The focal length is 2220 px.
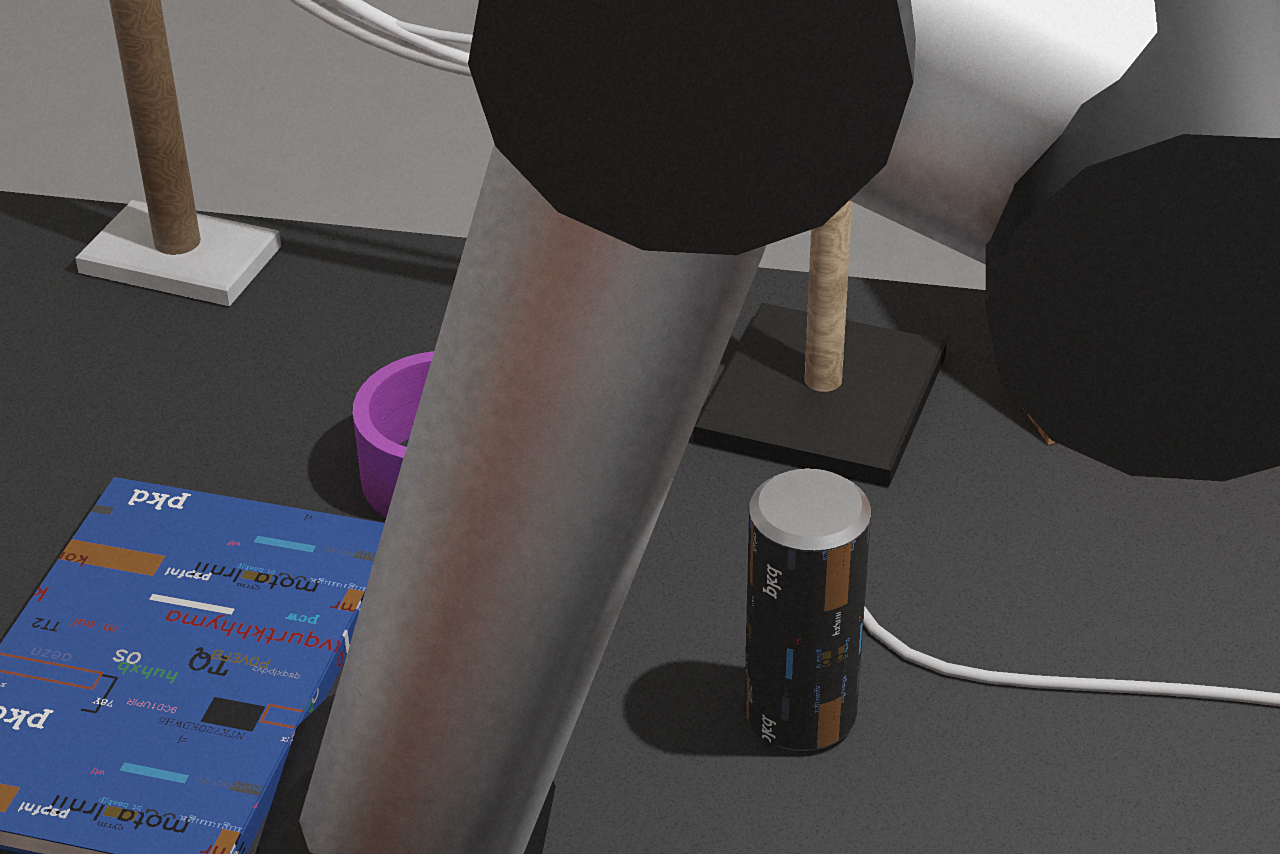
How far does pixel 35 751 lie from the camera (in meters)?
1.018

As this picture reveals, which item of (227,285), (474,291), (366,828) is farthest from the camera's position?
(227,285)

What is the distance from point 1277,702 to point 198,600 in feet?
1.715

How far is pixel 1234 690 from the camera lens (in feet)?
3.445

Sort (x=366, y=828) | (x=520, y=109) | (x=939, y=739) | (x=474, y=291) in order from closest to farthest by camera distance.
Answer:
(x=520, y=109) < (x=474, y=291) < (x=366, y=828) < (x=939, y=739)

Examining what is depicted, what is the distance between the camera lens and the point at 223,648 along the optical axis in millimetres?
1068

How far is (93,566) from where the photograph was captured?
111.4 centimetres

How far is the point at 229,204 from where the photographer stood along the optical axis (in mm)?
2495

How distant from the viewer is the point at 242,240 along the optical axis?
1.335 meters

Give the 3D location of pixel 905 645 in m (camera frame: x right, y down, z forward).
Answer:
(0.129, 0.106, 1.076)

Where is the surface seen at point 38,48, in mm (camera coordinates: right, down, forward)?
(-752, -473, 2773)

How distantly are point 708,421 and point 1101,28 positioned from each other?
2.134ft

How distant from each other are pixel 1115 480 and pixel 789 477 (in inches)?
10.77

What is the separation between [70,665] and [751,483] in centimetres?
36.2

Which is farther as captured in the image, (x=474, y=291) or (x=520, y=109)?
(x=474, y=291)

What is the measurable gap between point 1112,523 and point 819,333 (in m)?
0.184

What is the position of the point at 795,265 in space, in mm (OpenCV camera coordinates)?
(168, -174, 2390)

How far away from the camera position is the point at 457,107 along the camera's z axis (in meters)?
2.651

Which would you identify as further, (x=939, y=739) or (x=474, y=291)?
(x=939, y=739)

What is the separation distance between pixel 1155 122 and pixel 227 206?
205.4cm

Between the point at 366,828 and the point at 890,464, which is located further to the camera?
the point at 890,464

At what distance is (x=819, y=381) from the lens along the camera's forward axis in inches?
47.67

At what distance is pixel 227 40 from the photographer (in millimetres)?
2782
